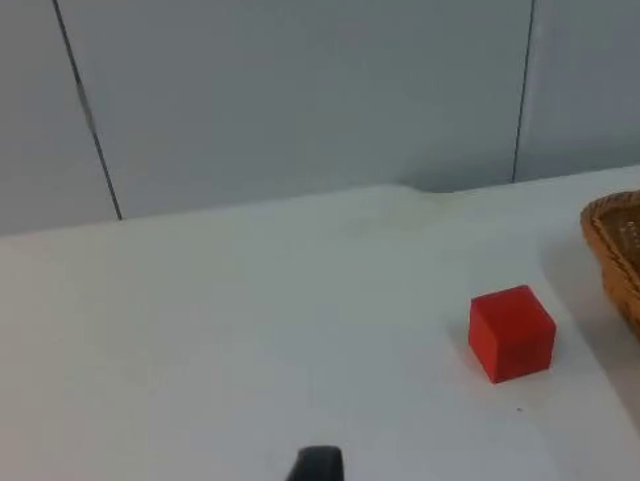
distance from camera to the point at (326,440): 569 millimetres.
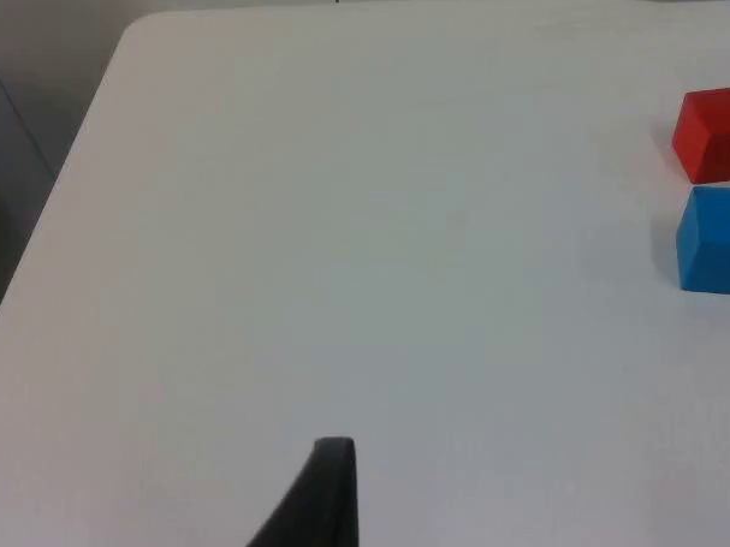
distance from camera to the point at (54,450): 447 millimetres.
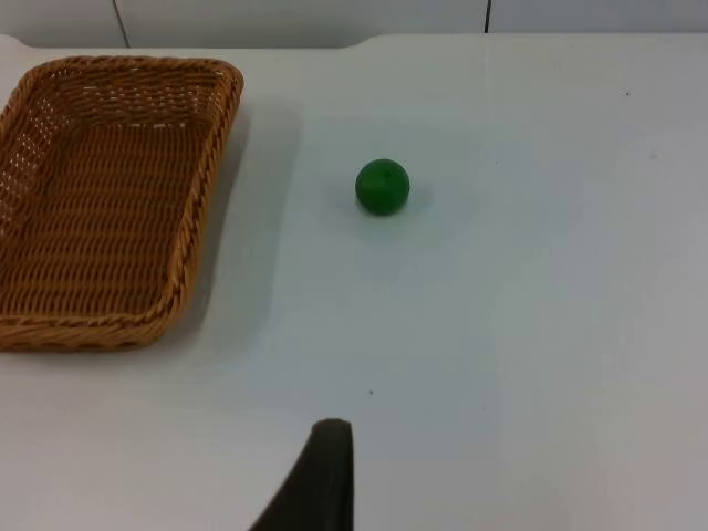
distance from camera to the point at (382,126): 629 millimetres.
